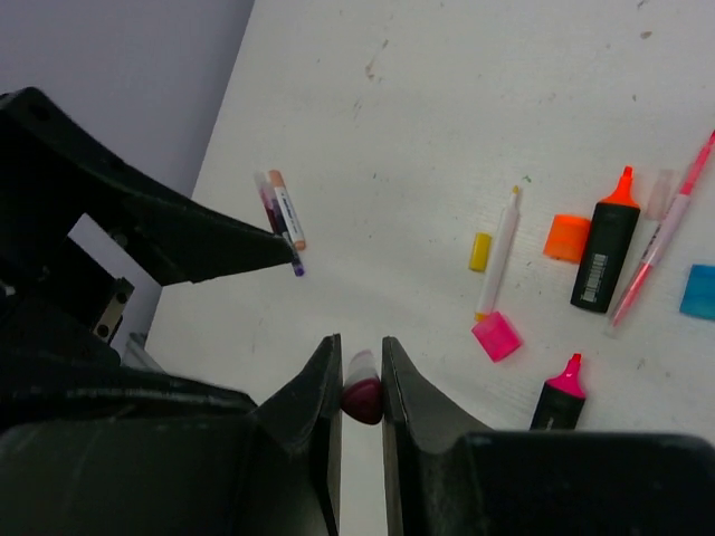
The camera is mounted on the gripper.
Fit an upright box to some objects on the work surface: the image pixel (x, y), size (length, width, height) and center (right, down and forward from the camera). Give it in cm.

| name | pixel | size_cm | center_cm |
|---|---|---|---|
| orange marker | [615, 218] | [9.7, 2.5, 1.6] | [17.1, -1.8, 29.3] |

